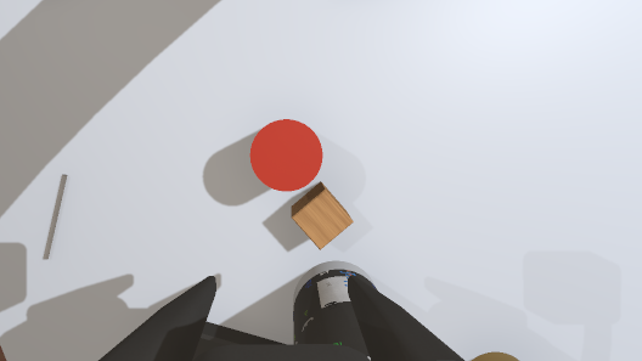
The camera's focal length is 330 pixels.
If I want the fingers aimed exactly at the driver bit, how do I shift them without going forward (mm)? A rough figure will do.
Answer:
left 178 millimeters, then up 2 millimeters
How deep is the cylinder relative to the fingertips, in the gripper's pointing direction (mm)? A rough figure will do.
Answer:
53 millimeters
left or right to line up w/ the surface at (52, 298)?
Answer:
left
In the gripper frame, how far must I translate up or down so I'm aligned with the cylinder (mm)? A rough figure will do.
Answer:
up 56 millimeters
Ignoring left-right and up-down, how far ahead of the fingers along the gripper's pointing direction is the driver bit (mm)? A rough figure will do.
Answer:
107 millimeters
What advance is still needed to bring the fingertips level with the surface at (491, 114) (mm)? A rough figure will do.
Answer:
104 millimeters
